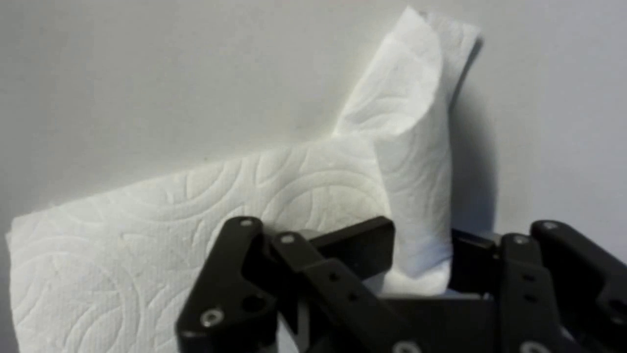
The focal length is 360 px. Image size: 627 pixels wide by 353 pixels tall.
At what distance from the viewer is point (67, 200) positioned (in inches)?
5.79

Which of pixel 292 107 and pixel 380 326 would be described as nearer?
pixel 380 326

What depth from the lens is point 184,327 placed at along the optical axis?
8.2 centimetres

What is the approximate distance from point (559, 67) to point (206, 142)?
13.5 centimetres

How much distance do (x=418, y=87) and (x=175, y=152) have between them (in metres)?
0.095

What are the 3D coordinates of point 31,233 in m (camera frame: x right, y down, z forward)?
(-0.114, 0.022, 0.145)

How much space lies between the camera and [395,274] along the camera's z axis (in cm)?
14.6

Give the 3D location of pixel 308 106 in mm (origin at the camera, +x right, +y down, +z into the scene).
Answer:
(-2, -27, 137)

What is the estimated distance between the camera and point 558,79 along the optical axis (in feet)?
0.439

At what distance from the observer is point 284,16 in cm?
12.9

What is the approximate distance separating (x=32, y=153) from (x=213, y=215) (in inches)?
2.99

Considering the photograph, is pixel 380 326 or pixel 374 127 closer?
pixel 380 326

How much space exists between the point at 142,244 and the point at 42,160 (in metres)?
0.053

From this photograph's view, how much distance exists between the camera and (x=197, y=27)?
0.131 metres

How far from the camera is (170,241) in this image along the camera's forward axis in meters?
0.141

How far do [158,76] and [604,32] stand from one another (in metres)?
0.163

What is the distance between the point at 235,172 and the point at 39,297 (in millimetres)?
90

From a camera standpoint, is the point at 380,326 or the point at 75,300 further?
the point at 75,300

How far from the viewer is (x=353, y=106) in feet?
0.449

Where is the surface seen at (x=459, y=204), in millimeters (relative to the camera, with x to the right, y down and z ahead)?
(59, 11, 147)

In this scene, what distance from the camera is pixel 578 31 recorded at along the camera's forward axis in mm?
129
